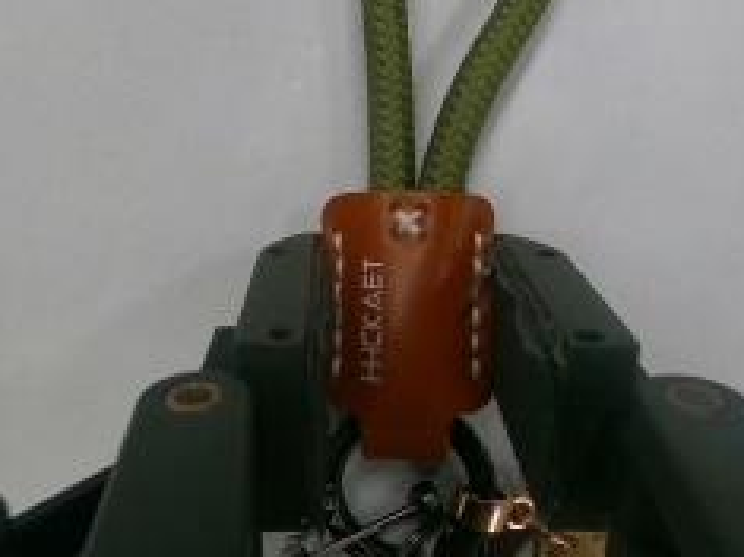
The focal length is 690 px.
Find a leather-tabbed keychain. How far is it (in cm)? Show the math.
Pixel: (406, 238)
Edges: (408, 191), (408, 457)
Span in the image = 457 - 191 = 266 px
Physical span ≈ 3.5 cm
Distance from the camera = focal length × physical span / span in the image = 690 × 3.5 / 266 = 9.1 cm
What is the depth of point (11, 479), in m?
0.113
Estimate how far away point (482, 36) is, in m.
0.097
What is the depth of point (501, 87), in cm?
11.4
